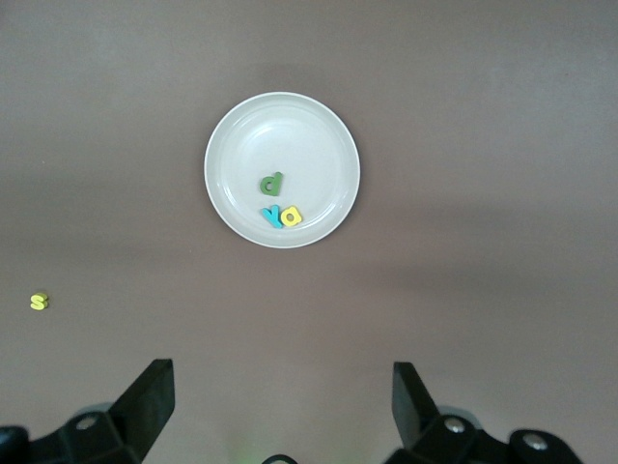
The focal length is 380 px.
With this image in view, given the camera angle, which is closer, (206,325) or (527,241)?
(527,241)

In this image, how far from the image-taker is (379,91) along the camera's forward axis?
0.47 meters

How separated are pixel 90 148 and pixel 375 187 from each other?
384 mm

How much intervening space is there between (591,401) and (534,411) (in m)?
0.09

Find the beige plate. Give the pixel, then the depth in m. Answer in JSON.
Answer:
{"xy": [241, 145], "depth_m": 0.483}

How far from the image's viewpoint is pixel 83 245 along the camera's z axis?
0.54 metres

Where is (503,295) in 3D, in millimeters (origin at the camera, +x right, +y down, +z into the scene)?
(280, 90, 541)

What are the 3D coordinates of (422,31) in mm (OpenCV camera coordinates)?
(134, -243, 446)

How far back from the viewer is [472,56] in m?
0.45

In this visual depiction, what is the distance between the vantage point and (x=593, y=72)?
0.46 metres

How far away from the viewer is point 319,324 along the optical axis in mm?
562

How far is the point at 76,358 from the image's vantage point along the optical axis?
59.1 cm

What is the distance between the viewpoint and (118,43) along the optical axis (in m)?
0.46

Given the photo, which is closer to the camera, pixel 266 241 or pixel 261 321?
pixel 266 241

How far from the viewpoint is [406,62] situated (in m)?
0.46

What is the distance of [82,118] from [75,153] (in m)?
0.05

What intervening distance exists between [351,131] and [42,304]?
0.52m

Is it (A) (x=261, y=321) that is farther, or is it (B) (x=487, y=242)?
(A) (x=261, y=321)
